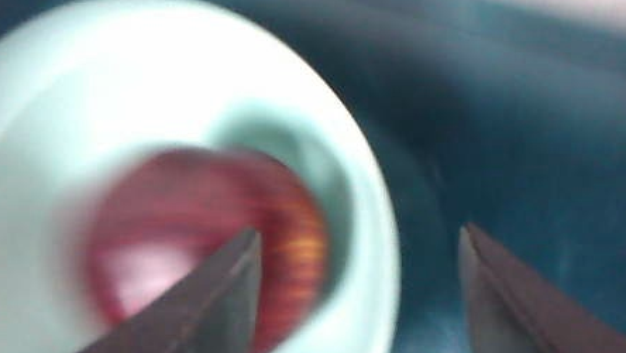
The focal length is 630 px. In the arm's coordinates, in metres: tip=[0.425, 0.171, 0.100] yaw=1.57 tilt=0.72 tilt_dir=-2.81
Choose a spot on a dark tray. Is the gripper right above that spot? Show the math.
Dark tray: at (622, 160)
Going straight down, the gripper lands at: (378, 252)
Offset right in the picture ≈ 0.058 m
Offset up in the picture ≈ 0.029 m
Picture right, in the arm's axes = (cos(yaw), sin(yaw)) = (cos(1.57), sin(1.57)) = (0.001, 1.000)
Picture up, in the arm's axes = (-sin(yaw), cos(yaw)) = (-1.000, 0.001)
Move = offset right × picture right + offset up × picture up = 0.058 × (0.001, 1.000) + 0.029 × (-1.000, 0.001) = (-0.029, 0.058) m
Target = tip + move = (0.425, 0.171) + (-0.029, 0.058) = (0.396, 0.229) m
Distance to move = √((-0.029)² + 0.058²) = 0.065 m
Lined up (within 0.02 m)? 0.065 ≥ 0.02, so no
